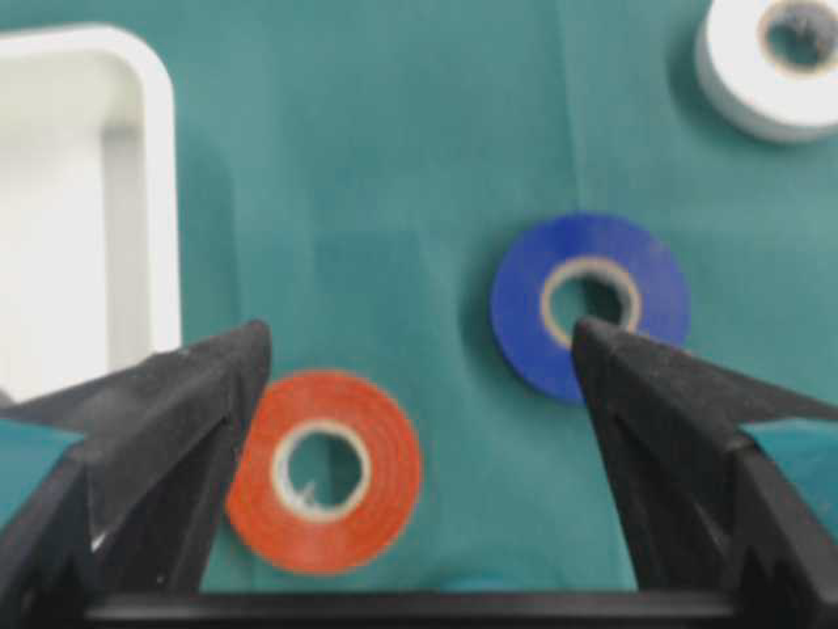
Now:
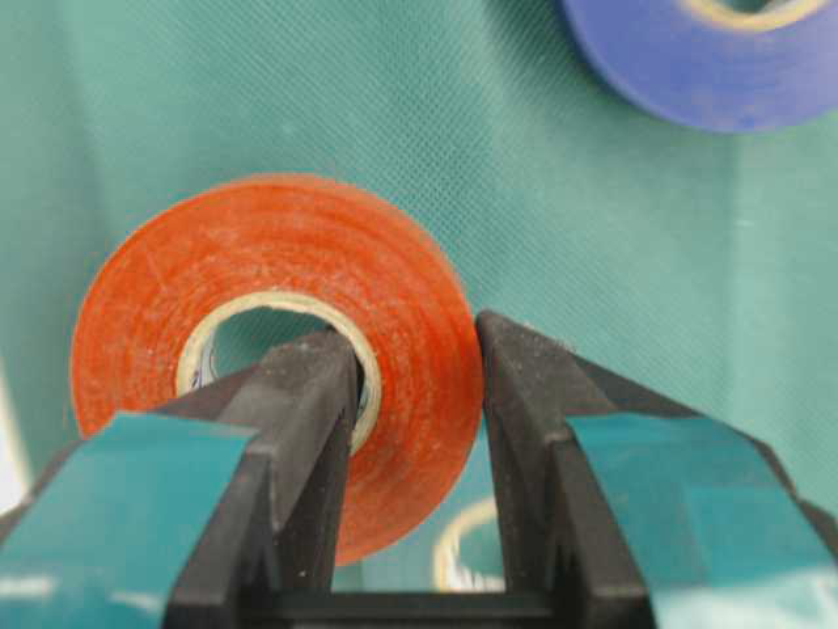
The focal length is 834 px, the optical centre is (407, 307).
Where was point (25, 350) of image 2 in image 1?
hidden
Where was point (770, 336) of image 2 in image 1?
hidden
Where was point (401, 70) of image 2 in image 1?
[417, 377]
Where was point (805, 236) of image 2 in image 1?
hidden
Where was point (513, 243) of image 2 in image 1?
[481, 475]
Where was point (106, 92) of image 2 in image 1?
hidden
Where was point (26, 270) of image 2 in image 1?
hidden
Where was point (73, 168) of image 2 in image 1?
hidden
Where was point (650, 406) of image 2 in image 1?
on the gripper
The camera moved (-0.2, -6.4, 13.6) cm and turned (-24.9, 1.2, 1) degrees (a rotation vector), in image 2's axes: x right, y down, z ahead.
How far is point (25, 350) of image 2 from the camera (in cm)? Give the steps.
Same point in image 1: hidden, so can't triangulate
Depth ≈ 19.9 cm
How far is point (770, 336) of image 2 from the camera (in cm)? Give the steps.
Same point in image 1: hidden, so can't triangulate
Depth ≈ 19.8 cm
